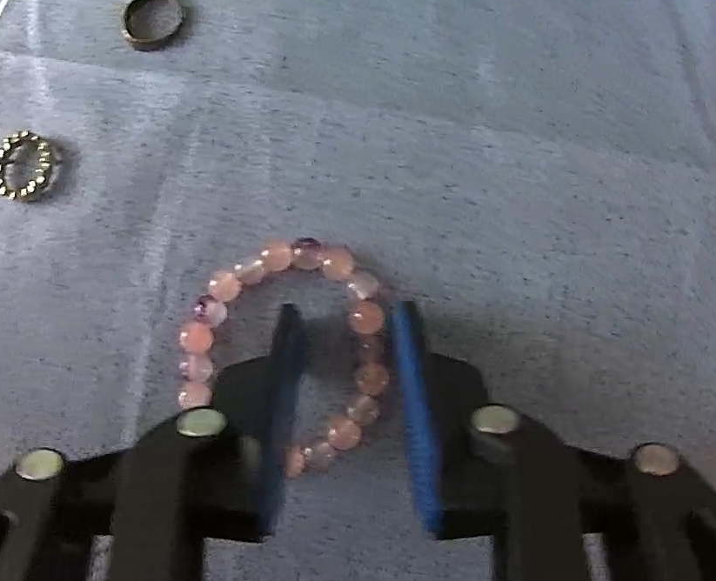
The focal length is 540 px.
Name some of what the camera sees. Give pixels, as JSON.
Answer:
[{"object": "small crystal ring", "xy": [26, 165]}, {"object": "pink bead bracelet", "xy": [269, 267]}, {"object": "dark ring", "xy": [153, 20]}]

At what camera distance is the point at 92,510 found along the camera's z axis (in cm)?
7.0

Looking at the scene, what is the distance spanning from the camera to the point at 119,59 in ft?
0.460

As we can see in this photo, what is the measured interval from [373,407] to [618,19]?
14.0 centimetres

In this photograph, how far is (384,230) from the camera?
136 mm

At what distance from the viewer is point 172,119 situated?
13.8 cm

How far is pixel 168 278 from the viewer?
13.4cm

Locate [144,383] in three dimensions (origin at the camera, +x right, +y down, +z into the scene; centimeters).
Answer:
(-5.5, 2.6, 13.1)

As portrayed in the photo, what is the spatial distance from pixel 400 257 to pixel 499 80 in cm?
5.9

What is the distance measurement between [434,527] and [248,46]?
0.433 feet

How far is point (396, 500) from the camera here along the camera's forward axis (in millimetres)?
129

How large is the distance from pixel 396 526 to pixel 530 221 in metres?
0.087

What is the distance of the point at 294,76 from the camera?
0.140 m

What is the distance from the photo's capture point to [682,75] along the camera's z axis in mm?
141

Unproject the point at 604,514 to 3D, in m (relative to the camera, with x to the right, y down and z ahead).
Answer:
(0.036, 0.035, 0.069)
